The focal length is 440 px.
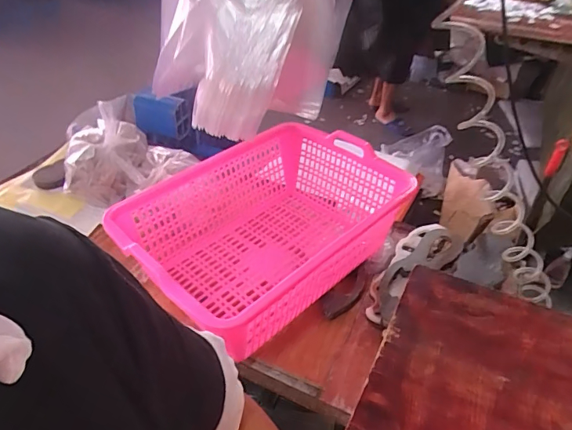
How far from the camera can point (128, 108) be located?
160.3cm

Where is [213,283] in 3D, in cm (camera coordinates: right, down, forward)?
(-14.4, 13.6, 88.4)

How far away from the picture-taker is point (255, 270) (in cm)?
90.6

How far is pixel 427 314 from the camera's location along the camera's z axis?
613 millimetres

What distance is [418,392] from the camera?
0.526m

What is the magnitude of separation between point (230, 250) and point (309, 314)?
0.227 m

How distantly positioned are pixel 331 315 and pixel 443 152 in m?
1.554

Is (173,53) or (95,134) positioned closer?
(173,53)

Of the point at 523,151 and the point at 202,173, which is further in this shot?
the point at 523,151

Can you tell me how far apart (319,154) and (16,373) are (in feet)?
2.959

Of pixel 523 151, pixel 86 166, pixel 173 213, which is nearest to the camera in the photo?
pixel 173 213

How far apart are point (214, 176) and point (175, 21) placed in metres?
0.337

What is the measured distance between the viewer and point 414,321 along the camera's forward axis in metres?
0.607

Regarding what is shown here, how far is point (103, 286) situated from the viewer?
8.48 inches

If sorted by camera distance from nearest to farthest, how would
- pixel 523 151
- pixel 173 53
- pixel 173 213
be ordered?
pixel 173 53
pixel 173 213
pixel 523 151

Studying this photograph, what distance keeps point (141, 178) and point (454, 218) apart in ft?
4.879

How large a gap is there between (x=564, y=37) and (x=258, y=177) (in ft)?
4.140

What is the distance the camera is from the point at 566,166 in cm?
150.7

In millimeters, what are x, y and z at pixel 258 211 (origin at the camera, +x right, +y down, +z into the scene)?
(-66, -8, 1061)

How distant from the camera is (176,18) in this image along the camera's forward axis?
70.0cm

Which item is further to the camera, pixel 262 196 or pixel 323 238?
pixel 262 196

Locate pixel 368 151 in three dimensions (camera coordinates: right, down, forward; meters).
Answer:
(0.175, -0.135, 0.940)

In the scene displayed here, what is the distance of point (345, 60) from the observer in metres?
0.837
